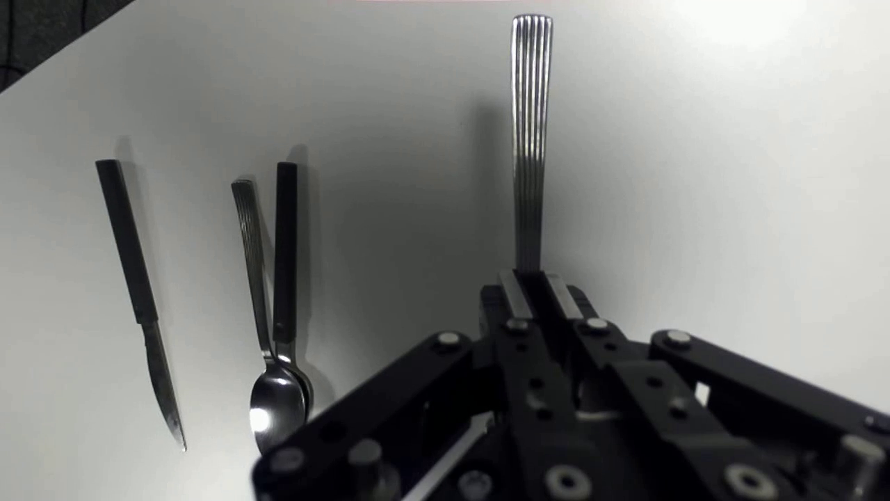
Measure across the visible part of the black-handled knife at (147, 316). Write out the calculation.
Real size ≈ 21.3 cm
Opposite edges: (107, 159), (180, 445)
Apparent size = √((180 − 107)² + (445 − 159)²) = 295 px
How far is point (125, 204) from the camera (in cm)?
30.7
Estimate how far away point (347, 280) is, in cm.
28.8
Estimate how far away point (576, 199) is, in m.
0.242
